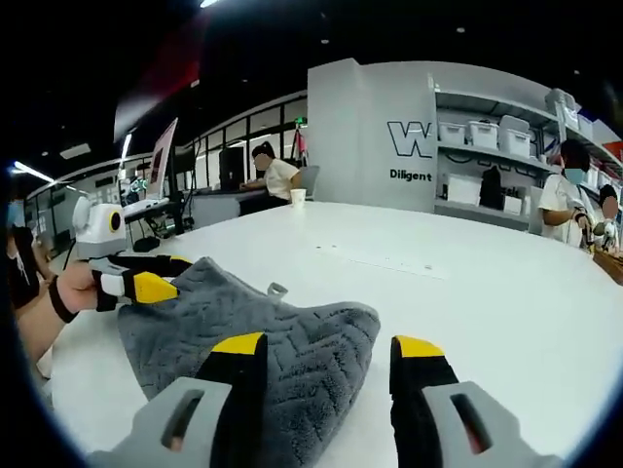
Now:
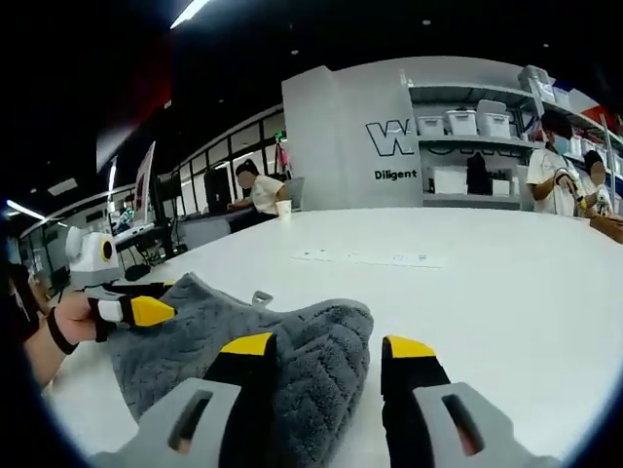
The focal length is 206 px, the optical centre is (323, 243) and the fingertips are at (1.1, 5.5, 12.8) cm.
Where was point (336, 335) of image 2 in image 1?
[349, 335]
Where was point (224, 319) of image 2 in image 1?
[241, 307]
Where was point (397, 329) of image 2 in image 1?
[400, 334]
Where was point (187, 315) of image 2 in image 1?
[203, 299]
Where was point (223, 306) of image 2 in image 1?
[239, 294]
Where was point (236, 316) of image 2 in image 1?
[253, 306]
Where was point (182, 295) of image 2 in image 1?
[198, 279]
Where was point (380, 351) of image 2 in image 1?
[388, 351]
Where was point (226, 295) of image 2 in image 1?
[242, 283]
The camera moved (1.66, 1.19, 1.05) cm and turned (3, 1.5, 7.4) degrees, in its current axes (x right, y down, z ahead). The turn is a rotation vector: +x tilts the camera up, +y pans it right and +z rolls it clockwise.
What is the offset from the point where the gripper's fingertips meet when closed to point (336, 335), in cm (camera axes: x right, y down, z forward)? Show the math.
Match in image 1: (349, 335)
Lens distortion: too large to triangulate
Estimated depth ≈ 10.7 cm
Right of the camera ≈ 0.7 cm
Down from the camera ≈ 5.1 cm
Offset = (right, down, depth) - fingertips = (0.7, 5.1, 10.7) - (1.1, 5.5, 12.8) = (-0.4, -0.4, -2.1) cm
Is that point where the fingertips would close? yes
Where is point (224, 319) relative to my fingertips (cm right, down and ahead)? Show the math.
Match in image 1: (241, 307)
Lens distortion: too large to triangulate
Estimated depth ≈ 15.7 cm
Right of the camera ≈ -8.7 cm
Down from the camera ≈ 6.6 cm
Offset = (right, down, depth) - fingertips = (-8.7, 6.6, 15.7) - (1.1, 5.5, 12.8) = (-9.8, 1.1, 2.9) cm
Is that point where the fingertips would close? no
